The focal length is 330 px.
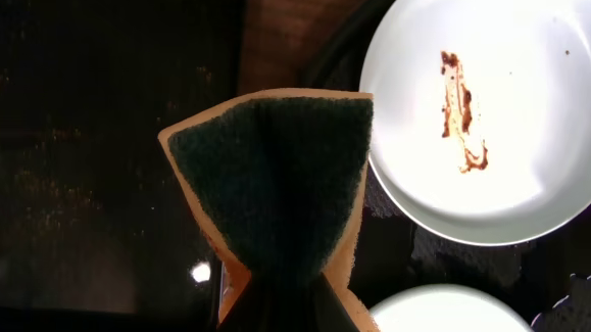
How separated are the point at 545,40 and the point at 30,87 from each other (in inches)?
13.31

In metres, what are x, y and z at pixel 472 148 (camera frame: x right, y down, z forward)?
(0.121, -0.012, 0.229)

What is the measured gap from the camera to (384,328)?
0.751ft

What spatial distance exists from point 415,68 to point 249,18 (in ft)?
0.372

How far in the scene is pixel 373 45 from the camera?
7.84 inches

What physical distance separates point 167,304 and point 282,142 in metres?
0.187

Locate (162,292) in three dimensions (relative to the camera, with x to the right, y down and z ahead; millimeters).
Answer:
(-89, 85, 220)

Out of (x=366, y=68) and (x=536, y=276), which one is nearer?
(x=366, y=68)

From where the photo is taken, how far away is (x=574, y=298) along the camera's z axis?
250 millimetres

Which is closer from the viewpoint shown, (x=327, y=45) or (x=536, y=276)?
(x=327, y=45)

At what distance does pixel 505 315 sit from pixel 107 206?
11.12 inches

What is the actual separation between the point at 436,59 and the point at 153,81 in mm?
185

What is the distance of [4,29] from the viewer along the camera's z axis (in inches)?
7.71

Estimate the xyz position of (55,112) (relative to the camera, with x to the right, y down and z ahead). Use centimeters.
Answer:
(-15.1, -3.3, 20.3)

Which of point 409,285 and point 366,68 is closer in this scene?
point 366,68

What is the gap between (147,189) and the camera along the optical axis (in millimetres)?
213

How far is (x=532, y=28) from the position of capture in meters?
0.224

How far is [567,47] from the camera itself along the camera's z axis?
22.7 cm

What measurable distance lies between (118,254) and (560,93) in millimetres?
319

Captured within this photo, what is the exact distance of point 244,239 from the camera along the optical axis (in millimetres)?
80

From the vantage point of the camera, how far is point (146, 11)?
20.3cm
